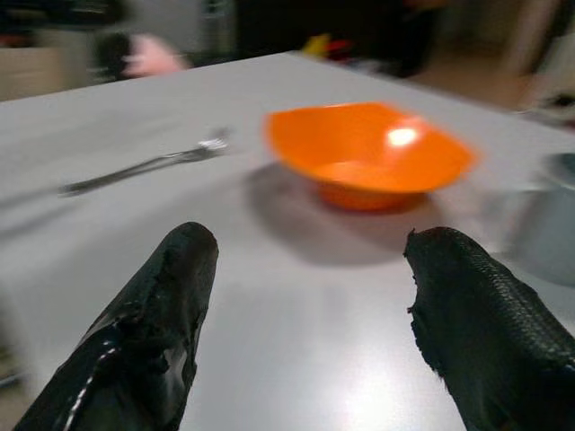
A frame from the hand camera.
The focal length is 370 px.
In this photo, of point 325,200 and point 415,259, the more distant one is point 325,200.
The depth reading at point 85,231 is two hundred ninety-six millimetres.
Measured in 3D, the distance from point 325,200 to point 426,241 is two hundred fifty-three millimetres.
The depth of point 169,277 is seventy-three millimetres.
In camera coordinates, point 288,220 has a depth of three hundred nineteen millimetres.
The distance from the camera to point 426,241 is ninety millimetres.
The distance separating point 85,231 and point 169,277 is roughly two hundred sixty-four millimetres.
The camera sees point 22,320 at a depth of two hundred twenty-nine millimetres.
